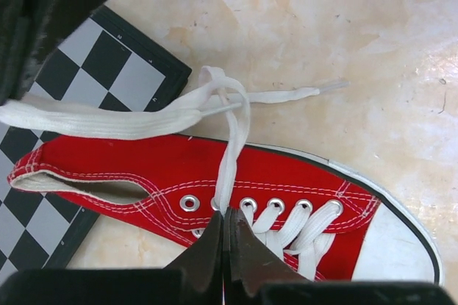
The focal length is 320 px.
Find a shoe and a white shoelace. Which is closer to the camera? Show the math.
Shoe: at (328, 220), depth ~ 16.6 cm
White shoelace: at (34, 113), depth ~ 11.7 cm
Comparison: 11.7 < 16.6
Answer: white shoelace
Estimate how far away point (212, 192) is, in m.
0.166
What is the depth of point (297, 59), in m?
0.220
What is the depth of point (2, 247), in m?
0.284
